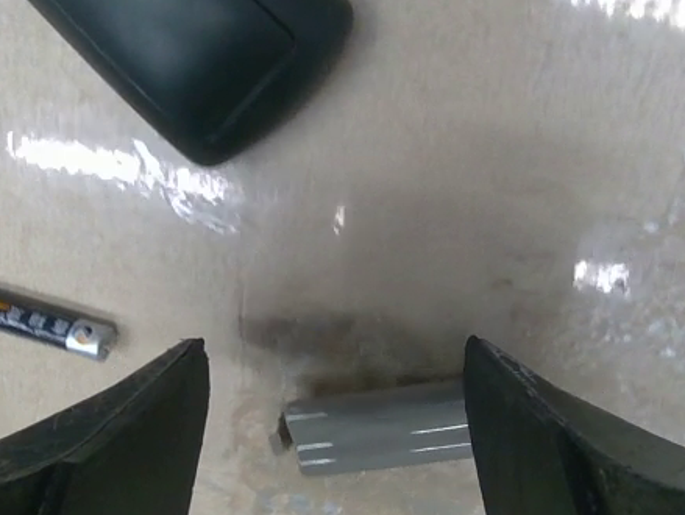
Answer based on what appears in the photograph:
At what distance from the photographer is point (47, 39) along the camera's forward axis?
0.14 m

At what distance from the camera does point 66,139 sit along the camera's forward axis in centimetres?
14.8

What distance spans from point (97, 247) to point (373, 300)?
2.85 inches

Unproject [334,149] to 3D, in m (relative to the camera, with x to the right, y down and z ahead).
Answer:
(-0.002, -0.024, 0.137)

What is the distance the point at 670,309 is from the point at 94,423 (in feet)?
0.40

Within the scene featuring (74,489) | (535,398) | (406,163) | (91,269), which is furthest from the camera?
(91,269)

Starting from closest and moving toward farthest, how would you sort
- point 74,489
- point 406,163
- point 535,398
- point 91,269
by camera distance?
point 74,489
point 535,398
point 406,163
point 91,269

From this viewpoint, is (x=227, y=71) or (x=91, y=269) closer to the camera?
(x=227, y=71)

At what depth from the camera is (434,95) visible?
13.0 cm

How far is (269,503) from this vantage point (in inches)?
7.14

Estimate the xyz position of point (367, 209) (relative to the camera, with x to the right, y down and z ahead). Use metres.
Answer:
(0.006, -0.011, 0.141)

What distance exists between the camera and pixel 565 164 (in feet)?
0.43

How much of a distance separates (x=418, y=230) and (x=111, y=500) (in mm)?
86

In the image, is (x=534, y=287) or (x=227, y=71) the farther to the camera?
(x=534, y=287)

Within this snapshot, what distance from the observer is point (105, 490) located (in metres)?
0.08

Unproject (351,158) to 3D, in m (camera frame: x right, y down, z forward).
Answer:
(0.002, -0.022, 0.138)

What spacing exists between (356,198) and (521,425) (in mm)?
64

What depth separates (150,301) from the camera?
0.16 metres

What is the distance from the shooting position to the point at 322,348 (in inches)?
6.20

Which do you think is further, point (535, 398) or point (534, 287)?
point (534, 287)

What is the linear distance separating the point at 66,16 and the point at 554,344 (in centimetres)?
12.6

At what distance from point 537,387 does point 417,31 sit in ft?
0.24

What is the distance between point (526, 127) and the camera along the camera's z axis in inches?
5.06
